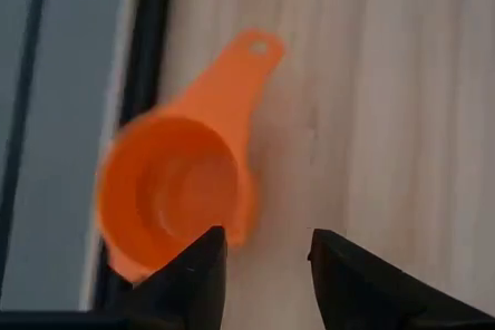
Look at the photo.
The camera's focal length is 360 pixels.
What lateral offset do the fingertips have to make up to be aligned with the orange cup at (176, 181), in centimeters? With respect to the gripper tips, the lateral displacement of the orange cup at (176, 181) is 5.0 cm to the left.
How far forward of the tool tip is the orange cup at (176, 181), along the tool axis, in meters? To be level with the orange cup at (176, 181), the gripper must still advance 0.110 m.
